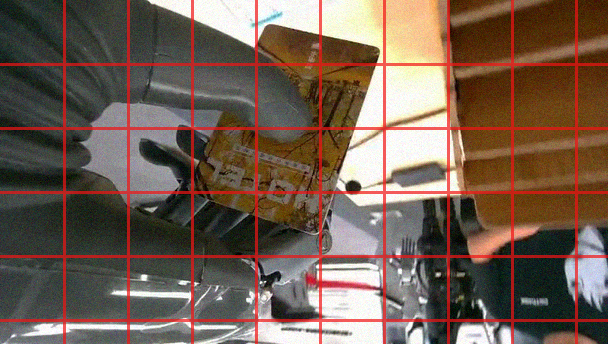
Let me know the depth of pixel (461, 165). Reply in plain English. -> From where the picture was taken, pixel (461, 165) is about 185 mm away.
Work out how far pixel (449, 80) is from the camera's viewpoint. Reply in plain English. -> The z-distance from the camera to pixel (449, 80) is 149 mm.
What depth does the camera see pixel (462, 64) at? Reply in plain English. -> The scene depth at pixel (462, 64) is 147 mm.
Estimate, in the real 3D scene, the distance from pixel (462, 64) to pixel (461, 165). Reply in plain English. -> Pixel (462, 64) and pixel (461, 165) are 64 mm apart.
